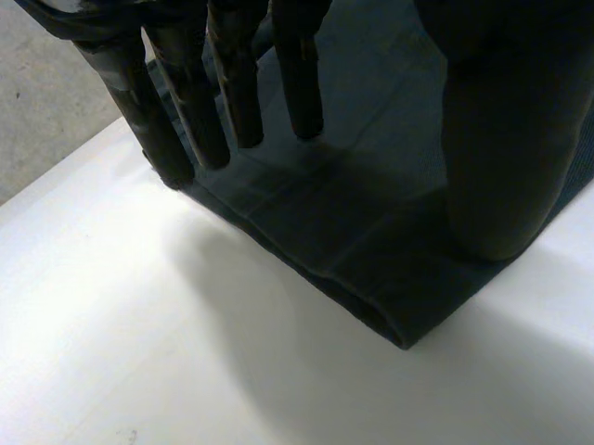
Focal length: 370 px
**Give me the direct distance from the spot at (107, 129) to the spot at (44, 109).
1) 4.5 cm
2) 8.6 cm**
2

**What is the distance between the camera and the spot at (21, 102)?
1) 51.2 cm
2) 101.2 cm
3) 200.0 cm**
1

**How far into the scene is the spot at (62, 108), counting from the camera?
1) 54.1 cm
2) 81.4 cm**
1

**Could you estimate how far the spot at (34, 79) is from the camera?
1) 77.4 cm
2) 116.6 cm
3) 34.0 cm
4) 51.3 cm**
4

**Could you estimate how far the spot at (107, 129) is from the camera?
1) 55.8 cm
2) 13.1 cm
3) 6.3 cm
4) 27.0 cm**
1

